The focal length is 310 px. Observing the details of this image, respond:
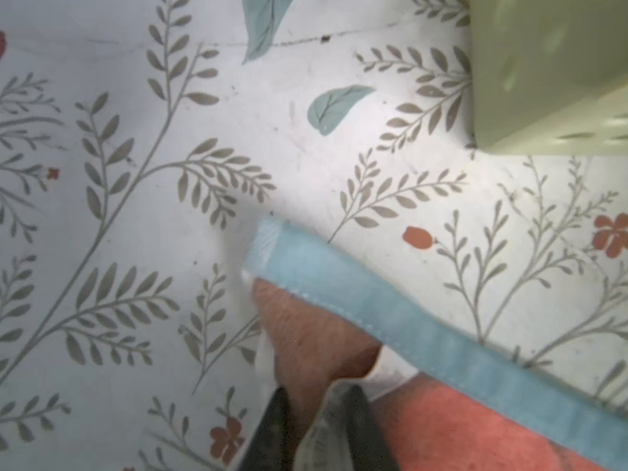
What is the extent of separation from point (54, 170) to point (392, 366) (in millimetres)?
122

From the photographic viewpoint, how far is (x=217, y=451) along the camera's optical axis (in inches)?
3.91

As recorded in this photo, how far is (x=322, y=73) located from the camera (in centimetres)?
10.1

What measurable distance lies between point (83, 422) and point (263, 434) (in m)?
0.07

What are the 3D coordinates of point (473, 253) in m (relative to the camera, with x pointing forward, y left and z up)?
(0.100, -0.052, -0.005)

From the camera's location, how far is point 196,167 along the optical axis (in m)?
0.10

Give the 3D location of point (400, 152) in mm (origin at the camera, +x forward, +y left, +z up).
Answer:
(100, -28, 25)

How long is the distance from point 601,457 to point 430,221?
0.09 meters

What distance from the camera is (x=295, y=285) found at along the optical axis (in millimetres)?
95

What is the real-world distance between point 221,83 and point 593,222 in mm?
128

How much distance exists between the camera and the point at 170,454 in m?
0.10

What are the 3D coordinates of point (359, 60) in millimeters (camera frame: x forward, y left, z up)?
(101, -15, 54)

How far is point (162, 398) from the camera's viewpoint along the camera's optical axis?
0.327ft

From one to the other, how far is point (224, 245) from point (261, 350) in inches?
1.32

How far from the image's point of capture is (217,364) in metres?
0.10

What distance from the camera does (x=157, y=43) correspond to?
10.1 centimetres

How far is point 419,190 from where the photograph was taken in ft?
0.33

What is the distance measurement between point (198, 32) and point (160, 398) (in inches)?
4.37
